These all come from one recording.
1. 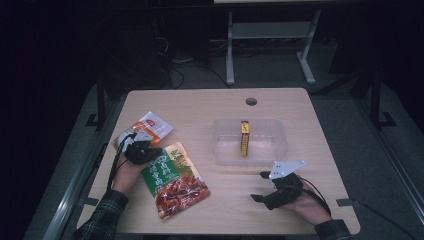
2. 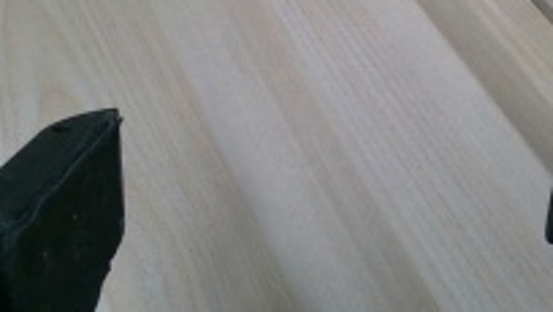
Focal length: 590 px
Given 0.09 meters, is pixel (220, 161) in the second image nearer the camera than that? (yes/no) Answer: No.
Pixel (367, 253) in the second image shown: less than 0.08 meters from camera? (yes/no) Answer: No.
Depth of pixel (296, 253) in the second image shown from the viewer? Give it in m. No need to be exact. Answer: 0.14 meters.
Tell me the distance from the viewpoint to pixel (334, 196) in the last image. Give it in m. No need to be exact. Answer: 0.15 meters.
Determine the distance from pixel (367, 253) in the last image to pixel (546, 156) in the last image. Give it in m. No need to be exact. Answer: 0.05 meters.
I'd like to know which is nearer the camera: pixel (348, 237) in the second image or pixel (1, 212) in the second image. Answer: Pixel (1, 212) in the second image.
